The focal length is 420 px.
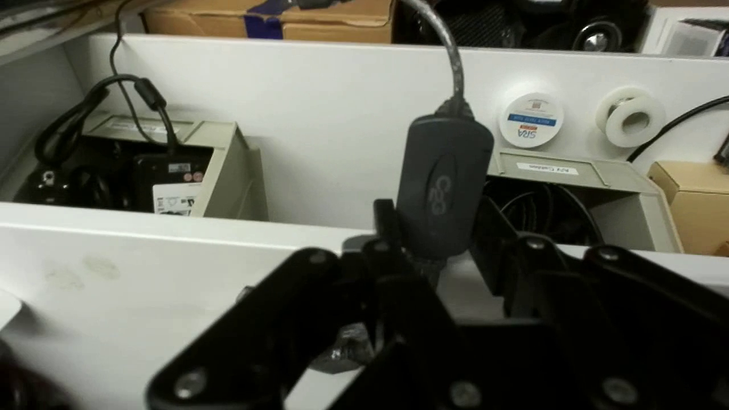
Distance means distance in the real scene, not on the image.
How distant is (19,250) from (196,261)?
97 millimetres

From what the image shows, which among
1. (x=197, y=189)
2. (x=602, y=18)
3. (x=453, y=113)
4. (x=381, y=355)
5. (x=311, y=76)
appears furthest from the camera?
(x=602, y=18)

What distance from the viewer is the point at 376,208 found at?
160 millimetres

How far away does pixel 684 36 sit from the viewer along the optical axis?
0.563 meters

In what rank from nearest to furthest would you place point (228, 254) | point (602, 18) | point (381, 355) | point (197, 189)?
1. point (381, 355)
2. point (228, 254)
3. point (197, 189)
4. point (602, 18)

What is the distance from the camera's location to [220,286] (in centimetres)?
21.4

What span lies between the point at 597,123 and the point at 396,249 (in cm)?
43.2

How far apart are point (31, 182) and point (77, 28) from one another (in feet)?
0.577

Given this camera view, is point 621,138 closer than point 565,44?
Yes

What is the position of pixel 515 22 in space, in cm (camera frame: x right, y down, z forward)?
(22.0, -27.0, 61.4)

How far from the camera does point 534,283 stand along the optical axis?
0.328ft

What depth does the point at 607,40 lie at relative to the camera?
2.041 feet

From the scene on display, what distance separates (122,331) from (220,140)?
0.222m

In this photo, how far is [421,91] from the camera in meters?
0.481

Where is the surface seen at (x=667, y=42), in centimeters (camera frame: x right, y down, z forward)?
(42.9, -23.3, 59.5)

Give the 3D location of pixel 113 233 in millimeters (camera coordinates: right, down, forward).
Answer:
(-121, 13, 201)

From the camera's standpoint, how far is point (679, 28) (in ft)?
1.866

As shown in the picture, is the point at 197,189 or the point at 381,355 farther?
the point at 197,189

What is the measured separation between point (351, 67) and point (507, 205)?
0.233m

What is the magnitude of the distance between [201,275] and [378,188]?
1.200 feet

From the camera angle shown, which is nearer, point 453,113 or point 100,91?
point 453,113

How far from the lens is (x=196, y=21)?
553 millimetres

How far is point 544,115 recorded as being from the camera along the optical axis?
1.502 feet
